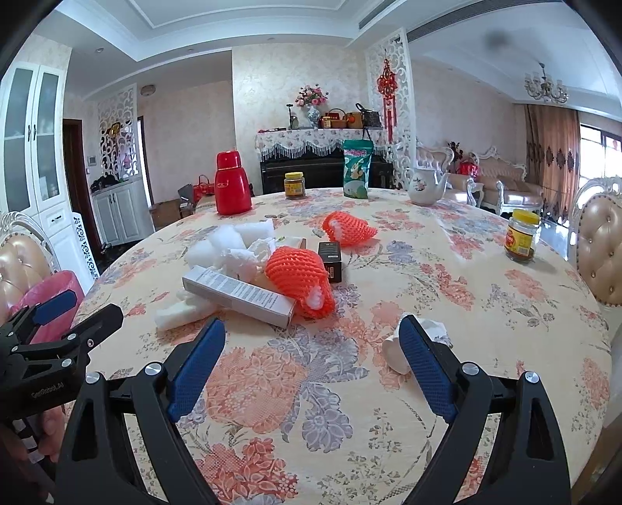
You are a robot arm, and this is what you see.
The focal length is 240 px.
camera range to the long grey carton = 295mm
the spot at pixel (202, 201) camera distance = 2919mm
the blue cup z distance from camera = blue cup not found
black box (x, y) = (331, 260)
range the spot at pixel (455, 246) to the spot at pixel (158, 387) = 580mm
